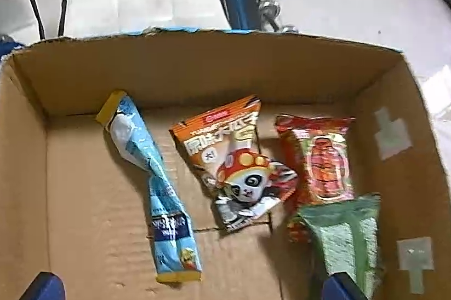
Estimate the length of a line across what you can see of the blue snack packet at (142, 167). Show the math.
Physical size ≈ 16.7 cm
Edge pixels: (114, 91), (185, 281)
Apparent size = sqrt((185 - 114)^2 + (281 - 91)^2) = 203 px
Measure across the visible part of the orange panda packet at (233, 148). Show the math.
Physical size ≈ 10.1 cm
Edge pixels: (211, 109), (268, 211)
Apparent size = sqrt((268 - 211)^2 + (211 - 109)^2) = 117 px
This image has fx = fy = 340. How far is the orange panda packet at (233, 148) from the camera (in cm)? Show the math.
Depth = focal length * physical size / apparent size = 340 * 10.1 / 117 = 29.4 cm
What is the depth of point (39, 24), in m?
0.714
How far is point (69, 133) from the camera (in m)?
0.291
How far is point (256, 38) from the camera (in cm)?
22.8
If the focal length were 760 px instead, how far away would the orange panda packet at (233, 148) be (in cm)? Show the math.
Depth = focal length * physical size / apparent size = 760 * 10.1 / 117 = 65.6 cm
